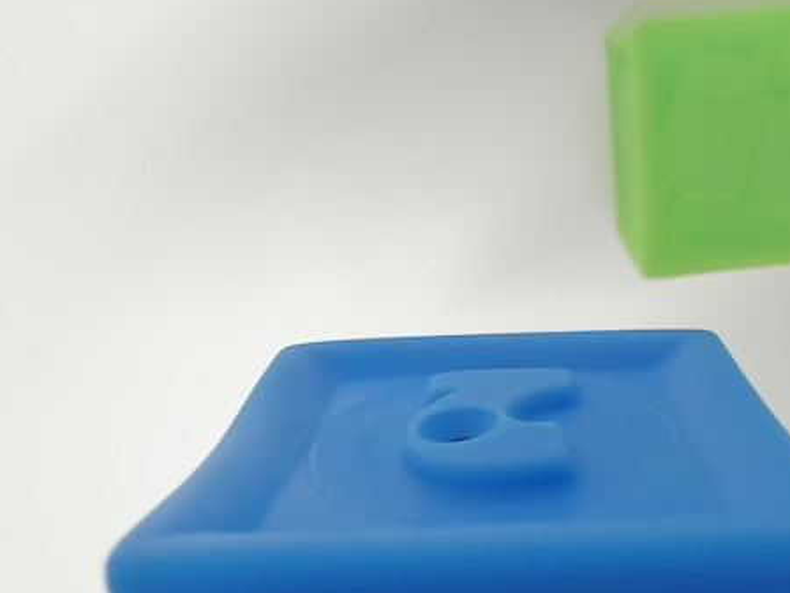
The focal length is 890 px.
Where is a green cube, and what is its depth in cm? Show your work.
Location: (755, 115)
Edge pixels: (749, 7), (771, 263)
Span in the image = √((771 − 749)² + (263 − 7)²) = 257 px
Actual span ≈ 5.3 cm
Distance = focal length × actual span ÷ span in the image = 890 × 5.3 ÷ 257 = 18.4 cm
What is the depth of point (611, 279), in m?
0.252
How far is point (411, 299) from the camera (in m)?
0.255
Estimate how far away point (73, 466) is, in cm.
27.2
